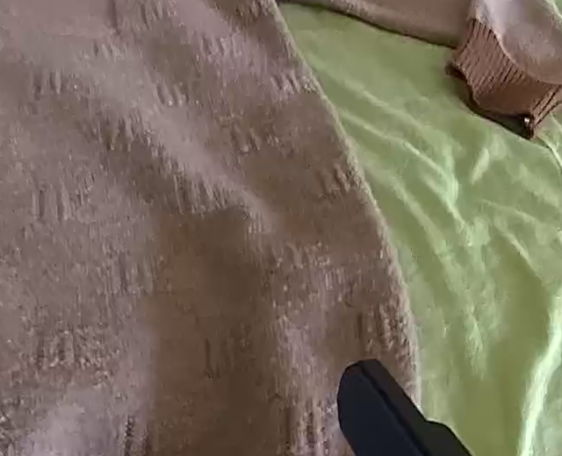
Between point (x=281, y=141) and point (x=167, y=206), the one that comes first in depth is point (x=167, y=206).
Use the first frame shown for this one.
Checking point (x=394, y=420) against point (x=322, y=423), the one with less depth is point (x=394, y=420).
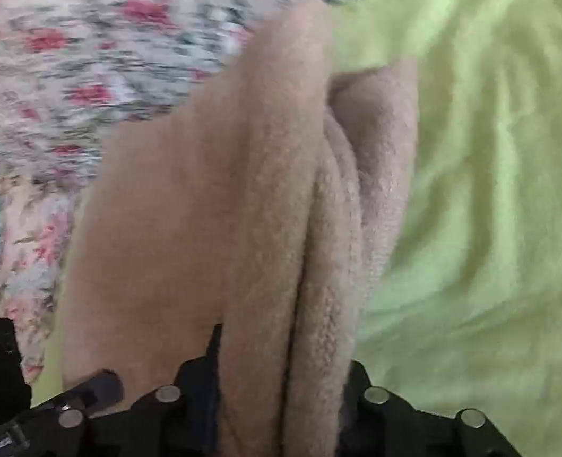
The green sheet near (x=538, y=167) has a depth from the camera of 0.09 metres.
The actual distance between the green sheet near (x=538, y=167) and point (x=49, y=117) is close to 0.48 metres.
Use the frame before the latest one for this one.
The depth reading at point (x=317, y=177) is 0.25 metres.
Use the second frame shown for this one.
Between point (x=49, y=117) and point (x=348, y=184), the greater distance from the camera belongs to point (x=49, y=117).
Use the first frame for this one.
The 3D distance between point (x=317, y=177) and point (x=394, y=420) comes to 0.17 metres.
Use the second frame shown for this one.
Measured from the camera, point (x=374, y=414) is 0.07 metres away.
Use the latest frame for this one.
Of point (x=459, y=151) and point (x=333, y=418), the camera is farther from point (x=459, y=151).
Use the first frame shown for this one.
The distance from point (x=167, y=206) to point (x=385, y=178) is 0.11 metres.
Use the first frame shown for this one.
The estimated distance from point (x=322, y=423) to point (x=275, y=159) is 0.13 metres.
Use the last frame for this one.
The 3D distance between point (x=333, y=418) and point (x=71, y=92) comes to 0.41 metres.
